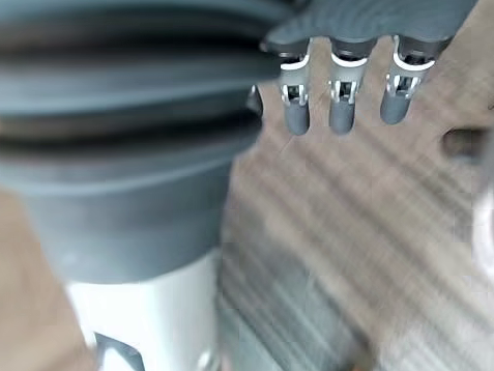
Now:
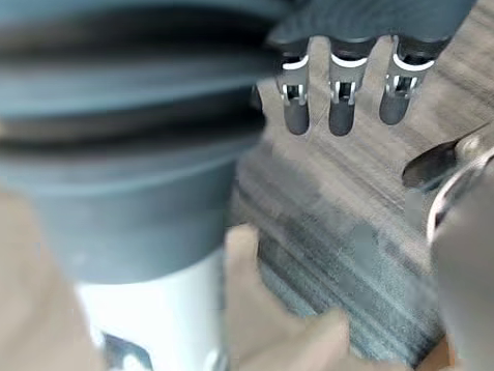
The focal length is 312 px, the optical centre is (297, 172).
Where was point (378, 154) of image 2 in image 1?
[310, 197]
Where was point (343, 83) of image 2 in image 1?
on the gripper
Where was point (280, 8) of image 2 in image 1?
on the gripper
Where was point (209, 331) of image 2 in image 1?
on the gripper
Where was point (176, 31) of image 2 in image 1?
on the gripper
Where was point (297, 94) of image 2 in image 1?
on the gripper
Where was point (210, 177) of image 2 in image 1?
on the gripper
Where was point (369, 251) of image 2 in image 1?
[292, 286]
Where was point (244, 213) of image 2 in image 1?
hidden
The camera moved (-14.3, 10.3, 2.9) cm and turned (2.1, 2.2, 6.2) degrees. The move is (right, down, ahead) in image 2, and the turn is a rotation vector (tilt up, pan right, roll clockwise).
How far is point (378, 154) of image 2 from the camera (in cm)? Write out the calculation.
In image 1: (310, 197)
Lens distortion: small
With the camera's turn undone = (310, 197) rotated by (-2.1, -2.2, -6.2) degrees = (301, 208)
Shift in x = 301 - 378 = -77 px
Pixels from centre = 301 - 297 = 4 px
Depth = (focal length * move right - pixels from centre * move ahead) / shift = (312 * (-14.3) - 4 * 2.9) / (-77) = (-4461.6 - 11.6) / (-77) = -4473.2 / (-77) = 58.1 cm
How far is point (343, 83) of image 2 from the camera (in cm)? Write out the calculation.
In image 1: it moves with the camera, so can't triangulate
Depth: about 16.0 cm
